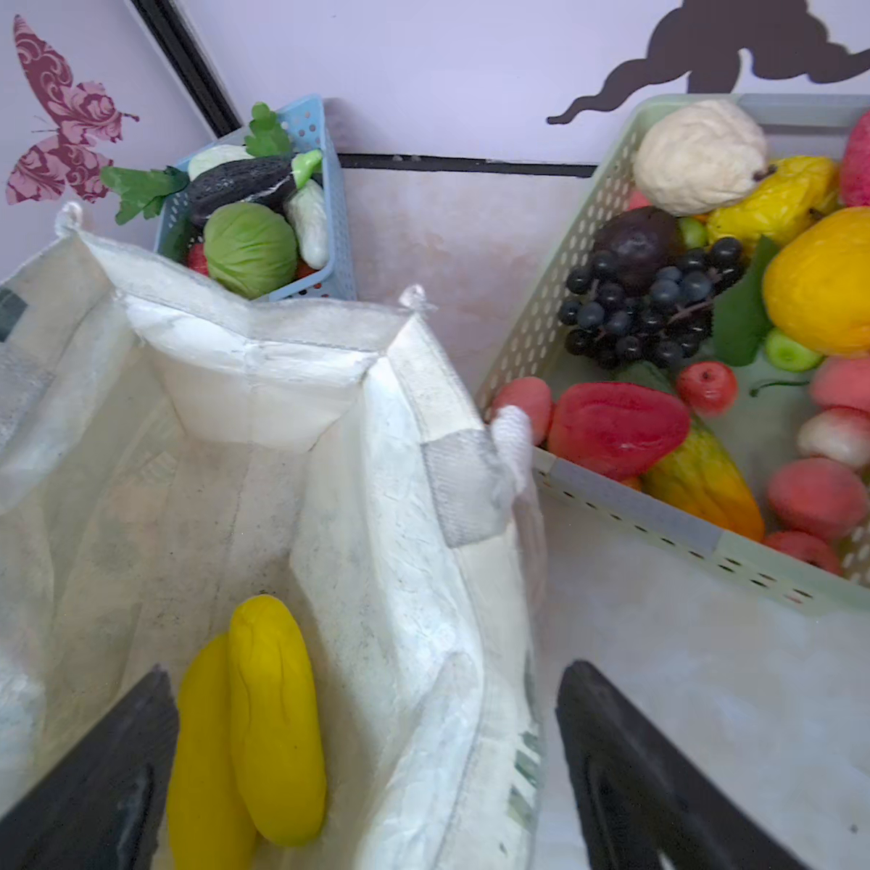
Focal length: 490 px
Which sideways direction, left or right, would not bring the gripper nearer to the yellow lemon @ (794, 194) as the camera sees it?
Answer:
left
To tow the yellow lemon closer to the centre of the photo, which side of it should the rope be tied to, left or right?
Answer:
left
